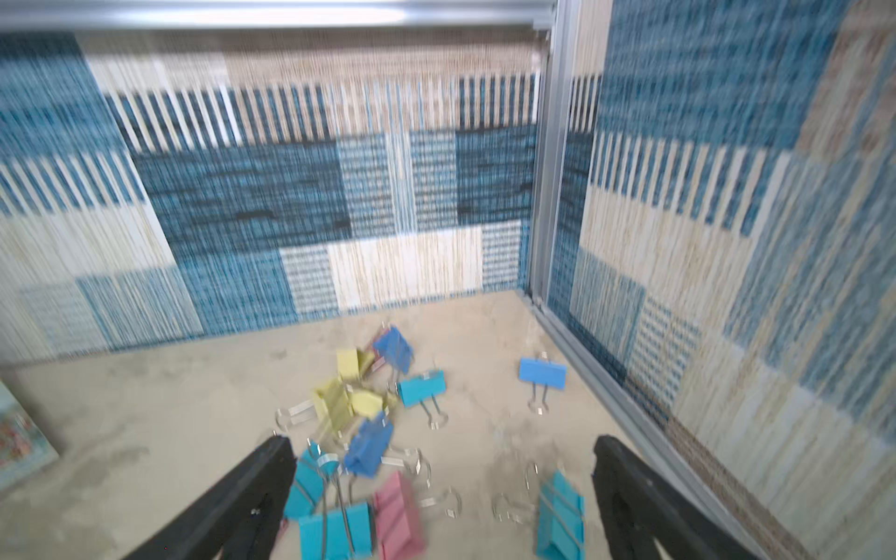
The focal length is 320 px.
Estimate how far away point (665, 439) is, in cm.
34.3
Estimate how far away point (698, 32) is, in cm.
26.2
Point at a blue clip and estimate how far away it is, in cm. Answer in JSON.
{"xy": [368, 446], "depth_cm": 29.4}
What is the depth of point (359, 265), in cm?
51.8
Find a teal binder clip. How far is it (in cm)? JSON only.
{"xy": [421, 388], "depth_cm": 35.8}
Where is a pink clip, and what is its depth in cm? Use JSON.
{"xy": [396, 514], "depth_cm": 24.7}
